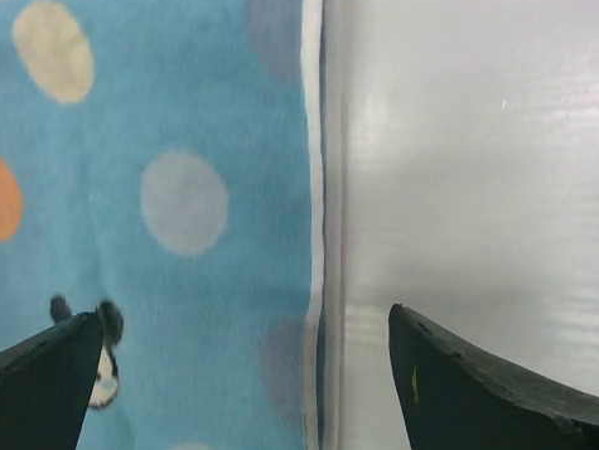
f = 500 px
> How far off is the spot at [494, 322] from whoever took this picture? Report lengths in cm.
It's about 18.5 cm away.
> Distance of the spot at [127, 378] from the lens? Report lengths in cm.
24.3 cm.
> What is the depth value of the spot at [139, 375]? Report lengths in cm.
Looks like 24.1 cm.
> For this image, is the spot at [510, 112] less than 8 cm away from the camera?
no
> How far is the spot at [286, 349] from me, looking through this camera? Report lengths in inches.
8.4 in or so.
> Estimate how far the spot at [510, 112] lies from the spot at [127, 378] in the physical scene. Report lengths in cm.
approx 20.7 cm
